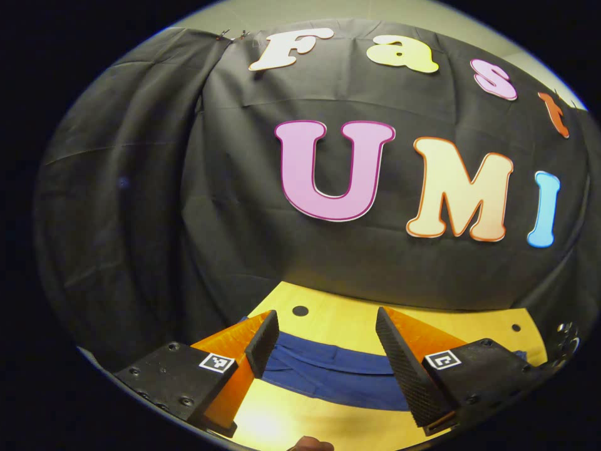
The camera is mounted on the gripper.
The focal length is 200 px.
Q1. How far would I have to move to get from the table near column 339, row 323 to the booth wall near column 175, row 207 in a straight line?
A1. 28.6 inches.

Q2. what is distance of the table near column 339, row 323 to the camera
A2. 20.1 inches.

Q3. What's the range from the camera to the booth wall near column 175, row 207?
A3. 25.8 inches.

